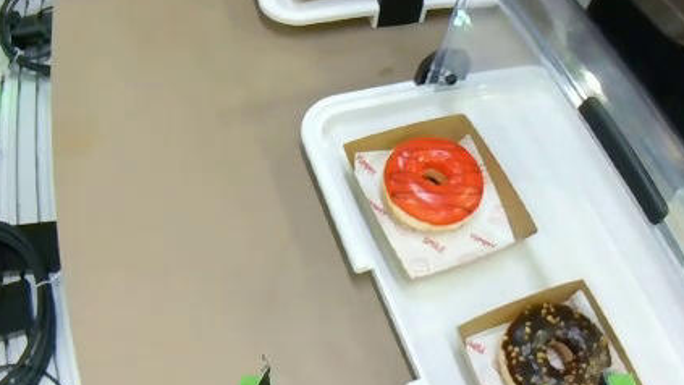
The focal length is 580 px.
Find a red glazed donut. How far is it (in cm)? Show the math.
Position in the image: (430, 175)
Edge pixels: (384, 184), (482, 184)
Size in pixels = 482 − 384 = 98 px
Real size ≈ 8.7 cm
Depth = focal length × real size / size in pixels = 580 × 8.7 / 98 = 51.5 cm
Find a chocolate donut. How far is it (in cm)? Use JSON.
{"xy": [553, 358], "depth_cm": 44.9}
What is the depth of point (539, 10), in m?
0.437
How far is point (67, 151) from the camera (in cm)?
48.7
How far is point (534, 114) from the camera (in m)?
0.613
